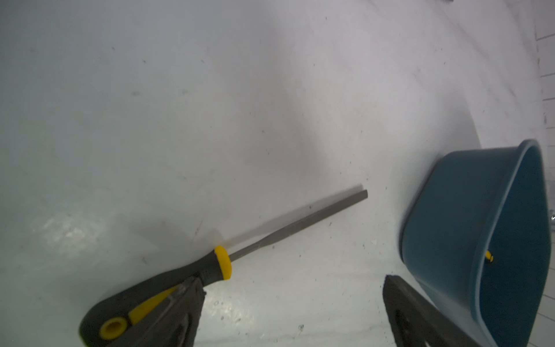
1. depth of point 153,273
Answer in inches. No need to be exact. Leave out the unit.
4
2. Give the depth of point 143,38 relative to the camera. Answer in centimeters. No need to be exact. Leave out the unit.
9
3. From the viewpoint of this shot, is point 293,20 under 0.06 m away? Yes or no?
no
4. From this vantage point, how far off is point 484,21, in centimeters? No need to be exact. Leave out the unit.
24
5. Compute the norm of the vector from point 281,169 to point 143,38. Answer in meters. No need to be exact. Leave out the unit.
0.09
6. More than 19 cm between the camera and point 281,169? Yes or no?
no
